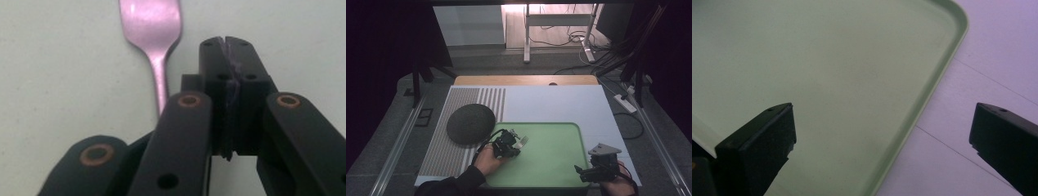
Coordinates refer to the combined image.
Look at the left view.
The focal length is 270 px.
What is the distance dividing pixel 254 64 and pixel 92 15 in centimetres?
6.9

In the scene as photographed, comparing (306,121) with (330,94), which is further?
(330,94)

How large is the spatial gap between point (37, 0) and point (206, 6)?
0.068m

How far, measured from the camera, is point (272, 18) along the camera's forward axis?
4.62 inches

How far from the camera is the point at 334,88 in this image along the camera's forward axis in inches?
4.66

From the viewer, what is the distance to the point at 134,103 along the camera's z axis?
0.368 ft

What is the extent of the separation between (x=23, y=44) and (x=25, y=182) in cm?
5.2

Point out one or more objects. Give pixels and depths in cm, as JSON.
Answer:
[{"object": "fork", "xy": [147, 11], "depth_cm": 11.4}]

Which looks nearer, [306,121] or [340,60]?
[306,121]

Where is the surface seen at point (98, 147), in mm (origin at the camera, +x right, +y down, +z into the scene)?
(-18, 12, 69)

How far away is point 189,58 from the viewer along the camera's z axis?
0.110 metres

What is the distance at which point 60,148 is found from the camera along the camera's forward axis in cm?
10.9

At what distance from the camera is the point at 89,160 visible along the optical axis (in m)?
0.065

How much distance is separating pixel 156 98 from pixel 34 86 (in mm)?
46

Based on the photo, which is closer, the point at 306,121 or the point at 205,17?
the point at 306,121

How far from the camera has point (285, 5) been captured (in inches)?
4.64

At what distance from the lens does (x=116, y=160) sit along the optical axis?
0.064 m

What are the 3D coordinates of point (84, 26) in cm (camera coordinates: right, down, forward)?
(-3.5, -2.9, 11.3)
